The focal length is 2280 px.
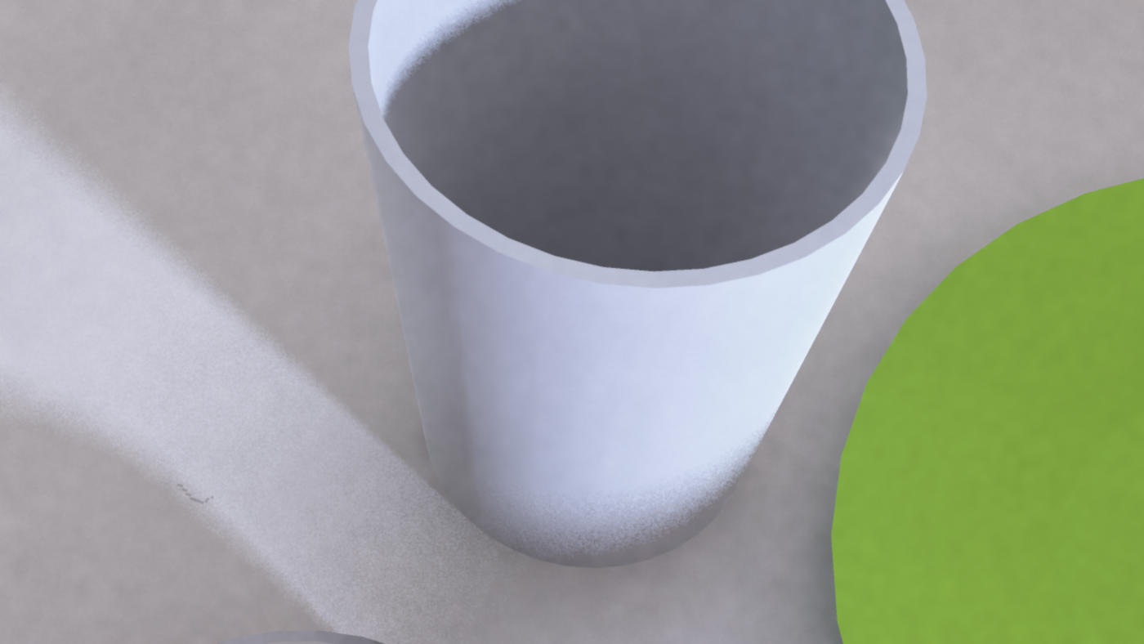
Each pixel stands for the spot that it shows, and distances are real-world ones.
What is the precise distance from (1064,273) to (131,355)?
187 mm

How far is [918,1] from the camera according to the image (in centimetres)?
51.8

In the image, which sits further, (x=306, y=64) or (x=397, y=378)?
(x=306, y=64)

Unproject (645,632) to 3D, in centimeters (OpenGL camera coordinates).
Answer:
(1.4, -5.7, -42.2)

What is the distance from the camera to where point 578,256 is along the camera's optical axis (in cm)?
45.1

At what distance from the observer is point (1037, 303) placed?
1.493 ft

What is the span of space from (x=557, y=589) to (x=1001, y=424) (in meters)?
0.092

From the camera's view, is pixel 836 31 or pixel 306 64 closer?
pixel 836 31

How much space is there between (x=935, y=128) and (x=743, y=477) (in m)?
0.101

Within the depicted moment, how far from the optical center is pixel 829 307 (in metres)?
0.378

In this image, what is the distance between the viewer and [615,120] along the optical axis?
42.5 cm

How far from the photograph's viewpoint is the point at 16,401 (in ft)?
1.446

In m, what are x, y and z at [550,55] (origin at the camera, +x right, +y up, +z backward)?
(-0.004, 0.048, -0.410)

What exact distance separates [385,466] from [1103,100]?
0.603ft

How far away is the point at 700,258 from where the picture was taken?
44.2cm

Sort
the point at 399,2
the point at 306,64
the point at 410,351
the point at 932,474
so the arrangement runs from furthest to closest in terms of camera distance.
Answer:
the point at 306,64 > the point at 932,474 > the point at 410,351 > the point at 399,2

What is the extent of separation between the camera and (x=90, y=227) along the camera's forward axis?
18.32 inches

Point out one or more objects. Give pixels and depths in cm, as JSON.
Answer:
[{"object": "cup", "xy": [628, 176], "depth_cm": 43.5}]
